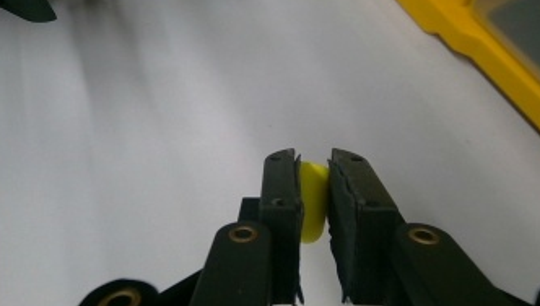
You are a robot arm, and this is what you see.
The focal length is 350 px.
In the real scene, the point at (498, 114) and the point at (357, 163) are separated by 5 inches, point to point.
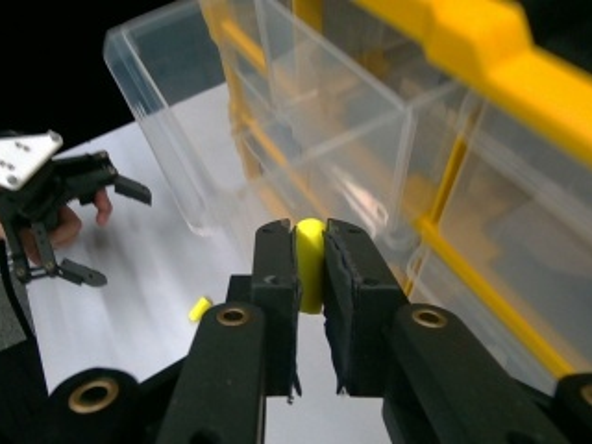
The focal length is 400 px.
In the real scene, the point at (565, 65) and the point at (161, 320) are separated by 15 inches, point to point.
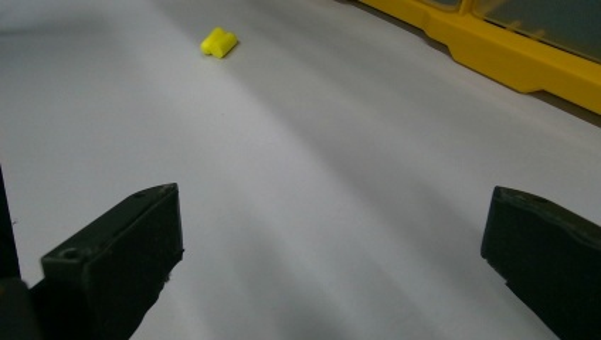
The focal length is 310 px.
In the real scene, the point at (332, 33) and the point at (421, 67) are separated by 3 inches, point to point.
